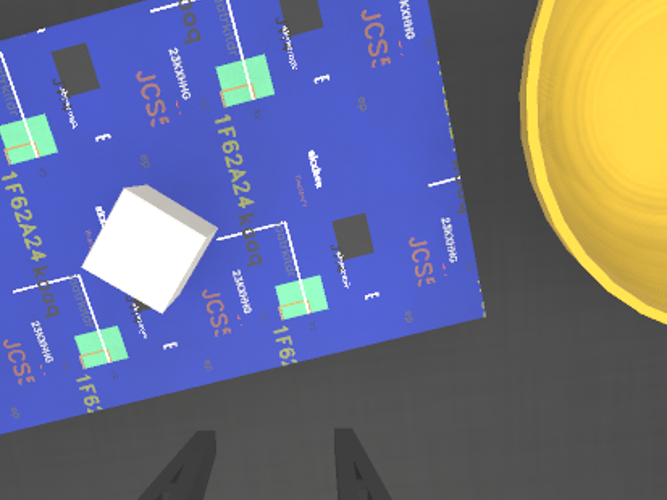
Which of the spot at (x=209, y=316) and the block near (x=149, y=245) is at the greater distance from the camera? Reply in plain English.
Comparing how far the spot at (x=209, y=316) and the block near (x=149, y=245) are from the camera, the farther is the spot at (x=209, y=316).

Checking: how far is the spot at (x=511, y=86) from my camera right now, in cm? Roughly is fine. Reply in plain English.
From the look of it, the spot at (x=511, y=86) is 22 cm from the camera.

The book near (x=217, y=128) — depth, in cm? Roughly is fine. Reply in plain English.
The distance from the camera to the book near (x=217, y=128) is 20 cm.

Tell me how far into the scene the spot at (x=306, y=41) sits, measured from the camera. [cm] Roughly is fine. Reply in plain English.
The distance between the lens and the spot at (x=306, y=41) is 20 cm.

